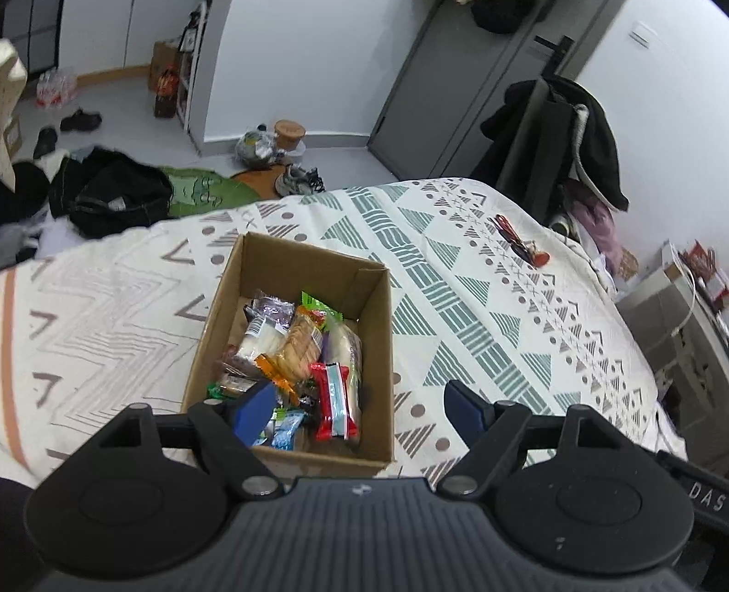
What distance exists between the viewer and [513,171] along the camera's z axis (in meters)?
0.824

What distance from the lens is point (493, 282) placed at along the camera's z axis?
0.564 metres

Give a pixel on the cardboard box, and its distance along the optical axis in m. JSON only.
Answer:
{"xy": [378, 356], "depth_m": 0.304}

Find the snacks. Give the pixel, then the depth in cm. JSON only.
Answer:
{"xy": [295, 351], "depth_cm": 27.8}

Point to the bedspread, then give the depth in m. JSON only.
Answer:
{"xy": [502, 319], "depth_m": 0.506}

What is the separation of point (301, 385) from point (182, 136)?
4.877 ft

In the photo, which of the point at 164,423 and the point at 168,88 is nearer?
the point at 164,423

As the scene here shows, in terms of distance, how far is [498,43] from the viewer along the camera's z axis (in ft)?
3.385

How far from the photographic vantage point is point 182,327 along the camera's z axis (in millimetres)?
326

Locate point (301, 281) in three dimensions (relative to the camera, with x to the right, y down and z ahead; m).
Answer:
(-0.067, -0.015, 0.358)

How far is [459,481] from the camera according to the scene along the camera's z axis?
2.38 inches

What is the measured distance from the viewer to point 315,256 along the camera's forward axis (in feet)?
1.095

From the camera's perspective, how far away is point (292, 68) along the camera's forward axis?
114.5 cm

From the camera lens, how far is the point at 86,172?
26.25 inches

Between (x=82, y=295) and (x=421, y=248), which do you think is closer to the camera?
(x=82, y=295)

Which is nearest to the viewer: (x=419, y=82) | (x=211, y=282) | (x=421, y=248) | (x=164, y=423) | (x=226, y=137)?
(x=164, y=423)

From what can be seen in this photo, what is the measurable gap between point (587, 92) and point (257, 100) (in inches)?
47.29

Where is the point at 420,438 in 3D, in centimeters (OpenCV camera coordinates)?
(5.9, 15.0, 33.4)

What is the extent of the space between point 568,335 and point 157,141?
1630 mm

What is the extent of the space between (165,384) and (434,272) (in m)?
0.405

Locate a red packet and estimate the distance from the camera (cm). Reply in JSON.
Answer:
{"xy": [334, 402], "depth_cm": 26.2}
